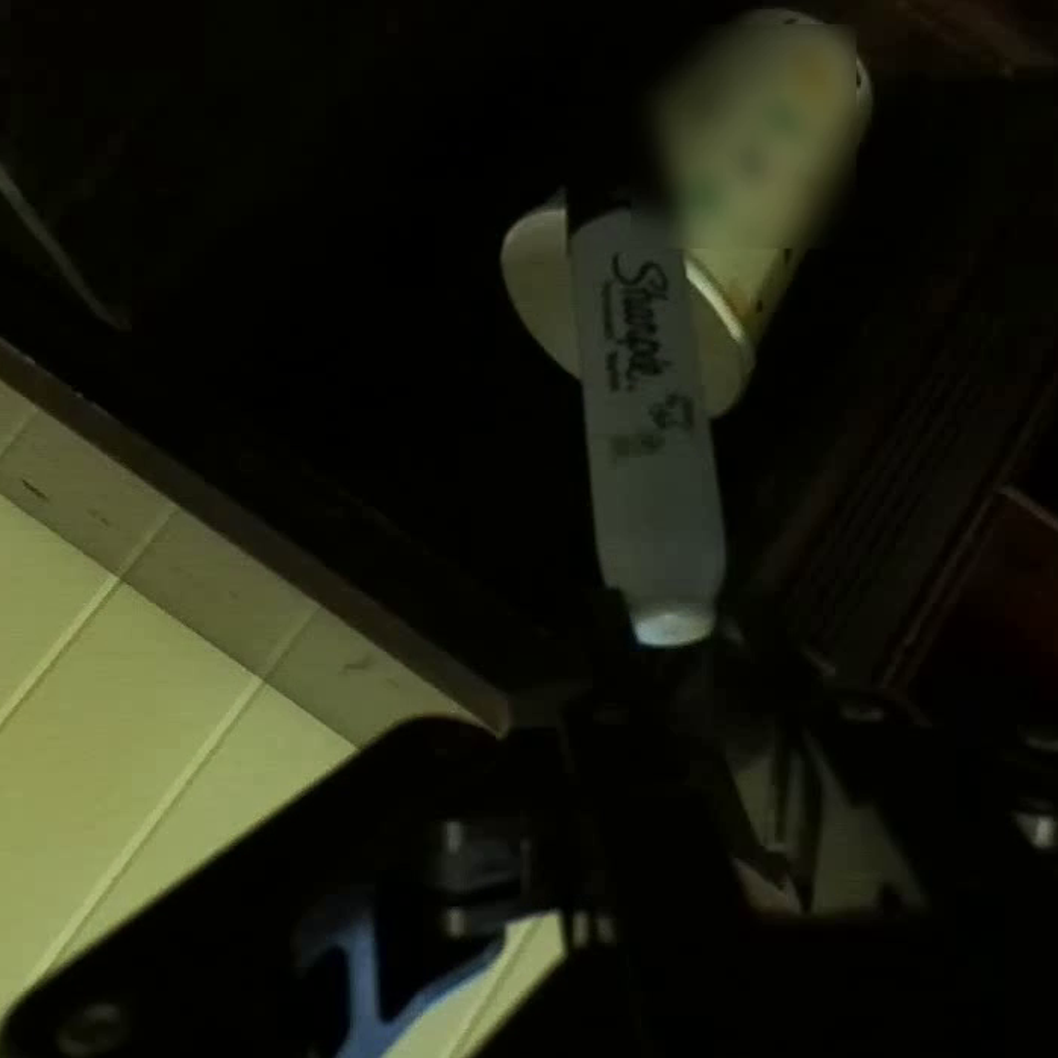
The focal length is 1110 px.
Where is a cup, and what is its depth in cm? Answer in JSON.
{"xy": [734, 300], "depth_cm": 30.3}
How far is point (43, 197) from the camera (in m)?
0.22
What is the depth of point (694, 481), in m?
0.17
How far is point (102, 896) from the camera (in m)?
0.44
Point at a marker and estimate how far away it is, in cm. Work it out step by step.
Position in the image: (657, 426)
Edges: (585, 432), (710, 419)
Size in pixels = sqrt((710 - 585)**2 + (432 - 419)**2) = 126 px
Actual size ~ 1.9 cm
Distance from the camera = focal length * actual size / size in pixels = 1110 * 1.9 / 126 = 16.7 cm
